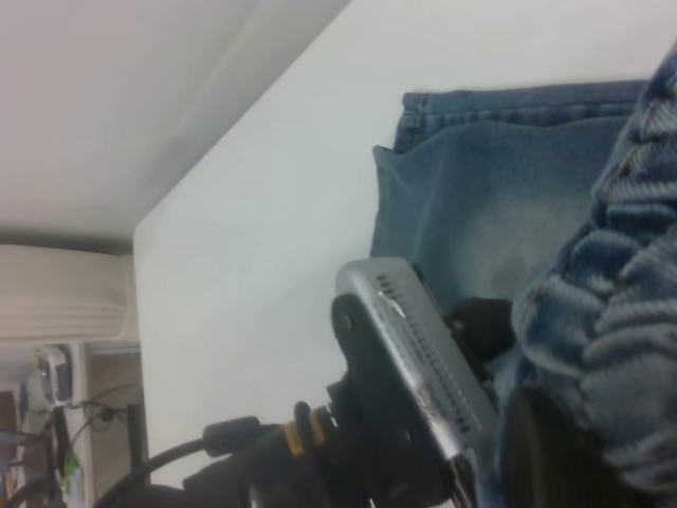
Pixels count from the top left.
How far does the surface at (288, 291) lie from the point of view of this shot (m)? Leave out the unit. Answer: 0.603
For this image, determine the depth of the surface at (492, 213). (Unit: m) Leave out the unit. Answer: 0.392
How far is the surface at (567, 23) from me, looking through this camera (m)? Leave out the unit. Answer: 0.359
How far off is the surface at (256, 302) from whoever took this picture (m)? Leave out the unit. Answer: 0.655
